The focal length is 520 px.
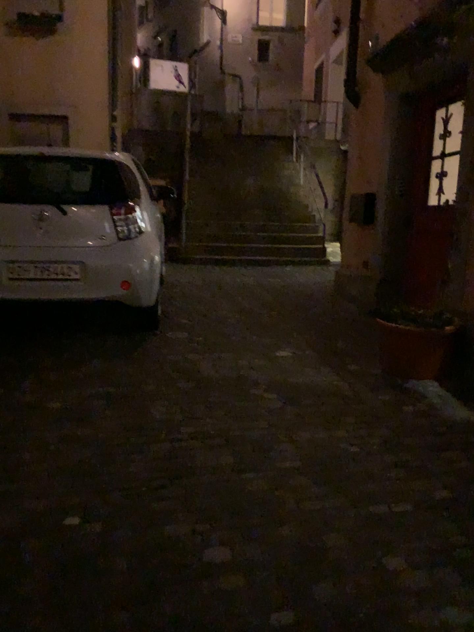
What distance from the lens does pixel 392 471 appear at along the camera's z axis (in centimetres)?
233

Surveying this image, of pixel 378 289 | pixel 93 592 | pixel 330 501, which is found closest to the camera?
pixel 93 592

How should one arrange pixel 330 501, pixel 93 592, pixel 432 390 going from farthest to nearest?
pixel 432 390, pixel 330 501, pixel 93 592

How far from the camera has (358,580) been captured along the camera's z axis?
5.60ft

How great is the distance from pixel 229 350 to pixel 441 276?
1.66 m

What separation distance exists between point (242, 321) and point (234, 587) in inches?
116

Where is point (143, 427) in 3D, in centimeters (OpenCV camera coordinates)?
(-48, 61, 269)

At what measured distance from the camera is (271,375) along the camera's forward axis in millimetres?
3383

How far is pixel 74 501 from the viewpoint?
2.07 m

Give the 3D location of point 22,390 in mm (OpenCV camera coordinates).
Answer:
(-1266, 480, 3090)

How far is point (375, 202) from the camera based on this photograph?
495cm

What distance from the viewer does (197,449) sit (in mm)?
2488

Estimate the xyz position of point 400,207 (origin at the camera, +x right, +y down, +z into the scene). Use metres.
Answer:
(1.45, -0.90, 4.62)

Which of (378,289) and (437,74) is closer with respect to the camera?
(437,74)

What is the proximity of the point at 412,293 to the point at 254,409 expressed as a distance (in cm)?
158

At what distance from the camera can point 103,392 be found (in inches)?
121

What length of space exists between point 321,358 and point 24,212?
7.75 ft

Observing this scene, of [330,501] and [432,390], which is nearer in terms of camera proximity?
[330,501]

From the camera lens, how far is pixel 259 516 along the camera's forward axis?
2012mm

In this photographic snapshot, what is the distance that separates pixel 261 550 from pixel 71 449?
1.08m

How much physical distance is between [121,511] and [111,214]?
2.43m

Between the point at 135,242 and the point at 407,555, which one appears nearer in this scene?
the point at 407,555

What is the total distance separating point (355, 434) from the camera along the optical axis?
2652mm
